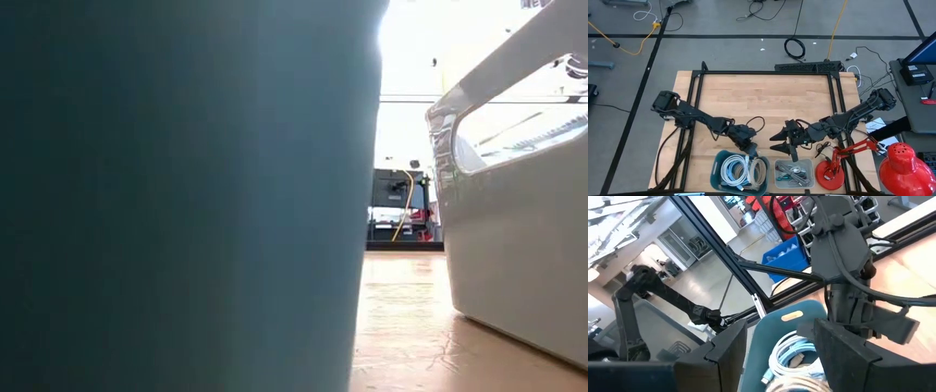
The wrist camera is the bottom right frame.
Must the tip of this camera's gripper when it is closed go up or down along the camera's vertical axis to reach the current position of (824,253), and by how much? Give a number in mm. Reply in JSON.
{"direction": "up", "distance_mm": 68}

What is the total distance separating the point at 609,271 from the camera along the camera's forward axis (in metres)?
4.653

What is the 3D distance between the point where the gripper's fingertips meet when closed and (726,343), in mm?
46

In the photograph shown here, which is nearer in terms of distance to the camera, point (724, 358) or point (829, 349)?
point (724, 358)

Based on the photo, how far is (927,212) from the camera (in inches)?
22.05

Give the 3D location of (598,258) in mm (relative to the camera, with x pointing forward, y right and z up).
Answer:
(4455, -4200, 934)

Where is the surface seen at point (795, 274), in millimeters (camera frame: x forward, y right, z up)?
(593, 107, 70)

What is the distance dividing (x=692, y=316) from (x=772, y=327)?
383mm

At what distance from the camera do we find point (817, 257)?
0.214m

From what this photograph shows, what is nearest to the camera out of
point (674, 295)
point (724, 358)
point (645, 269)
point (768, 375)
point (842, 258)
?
point (724, 358)

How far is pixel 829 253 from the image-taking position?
205 mm

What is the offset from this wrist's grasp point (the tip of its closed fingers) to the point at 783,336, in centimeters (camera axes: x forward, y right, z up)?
(36.9, 4.3, -9.3)

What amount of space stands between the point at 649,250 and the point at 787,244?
4166 millimetres

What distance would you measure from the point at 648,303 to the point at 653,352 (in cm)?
34.0

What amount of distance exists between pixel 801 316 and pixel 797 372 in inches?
5.41

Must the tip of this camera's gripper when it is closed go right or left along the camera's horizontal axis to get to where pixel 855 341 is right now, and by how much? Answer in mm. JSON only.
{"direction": "right", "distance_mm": 28}

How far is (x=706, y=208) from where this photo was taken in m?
4.671

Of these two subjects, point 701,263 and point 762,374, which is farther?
point 701,263

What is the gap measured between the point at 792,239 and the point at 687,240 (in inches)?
144.21

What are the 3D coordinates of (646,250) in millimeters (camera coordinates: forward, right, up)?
(4729, -3145, 1197)

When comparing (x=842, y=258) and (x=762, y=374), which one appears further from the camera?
(x=762, y=374)

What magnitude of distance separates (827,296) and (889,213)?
2.430 m

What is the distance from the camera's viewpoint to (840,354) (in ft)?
0.249

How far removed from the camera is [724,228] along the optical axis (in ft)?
16.160

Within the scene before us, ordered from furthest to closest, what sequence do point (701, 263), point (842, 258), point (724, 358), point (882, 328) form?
point (701, 263), point (882, 328), point (842, 258), point (724, 358)

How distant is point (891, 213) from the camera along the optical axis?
6.617 ft

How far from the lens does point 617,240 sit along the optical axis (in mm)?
4478
